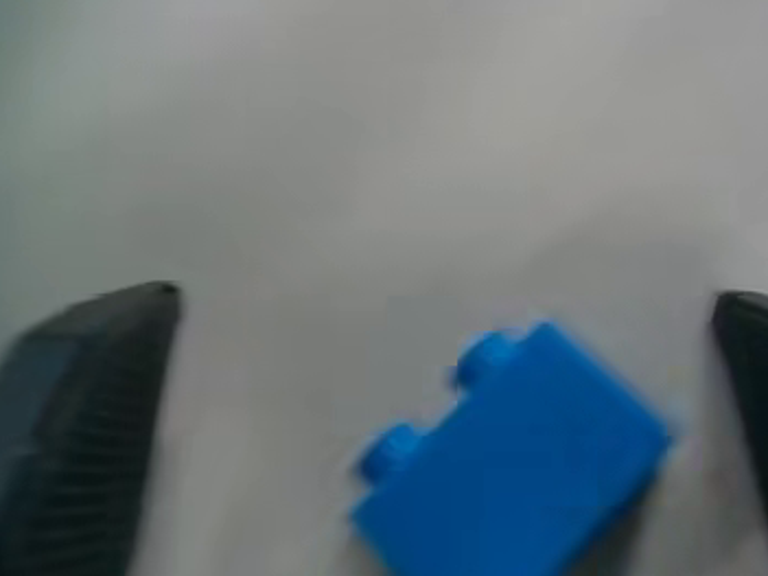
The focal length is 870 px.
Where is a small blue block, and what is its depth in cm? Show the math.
Position in the image: (482, 502)
Edges: (444, 419), (577, 555)
Size in pixels = √((577 − 444)² + (555 − 419)²) = 190 px
True size ≈ 2.0 cm
Distance from the camera = focal length × true size / size in pixels = 870 × 2.0 / 190 = 9.2 cm
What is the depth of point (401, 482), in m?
0.10
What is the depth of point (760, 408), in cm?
9.3
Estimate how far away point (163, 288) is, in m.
0.10
